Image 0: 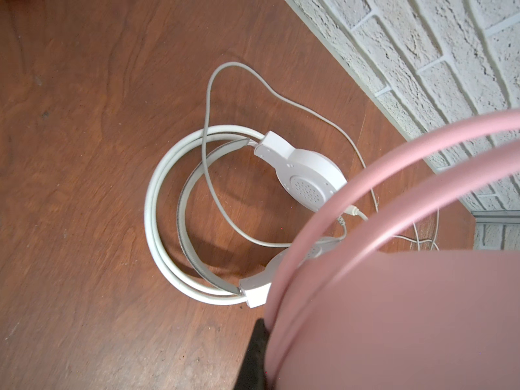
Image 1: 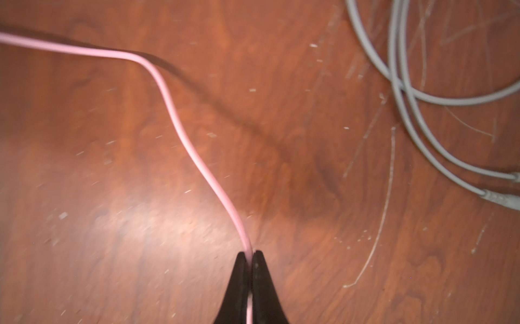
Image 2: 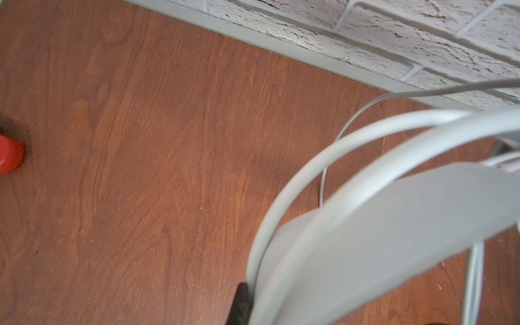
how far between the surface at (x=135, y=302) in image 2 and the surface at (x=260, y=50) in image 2 32.8 cm
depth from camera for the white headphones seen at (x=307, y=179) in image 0 25.4 cm
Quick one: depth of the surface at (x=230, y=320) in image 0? 27.2 cm
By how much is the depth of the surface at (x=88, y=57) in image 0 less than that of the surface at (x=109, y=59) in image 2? 4.5 cm
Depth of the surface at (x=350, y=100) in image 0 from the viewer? 40.0 cm
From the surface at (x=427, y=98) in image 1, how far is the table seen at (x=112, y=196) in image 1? 22.8 cm
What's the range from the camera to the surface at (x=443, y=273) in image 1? 13.5 cm
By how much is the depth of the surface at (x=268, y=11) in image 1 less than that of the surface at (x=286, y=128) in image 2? 17.0 cm
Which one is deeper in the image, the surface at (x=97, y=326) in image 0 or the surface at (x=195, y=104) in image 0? The surface at (x=195, y=104) in image 0
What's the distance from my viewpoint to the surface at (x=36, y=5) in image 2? 26.7 cm
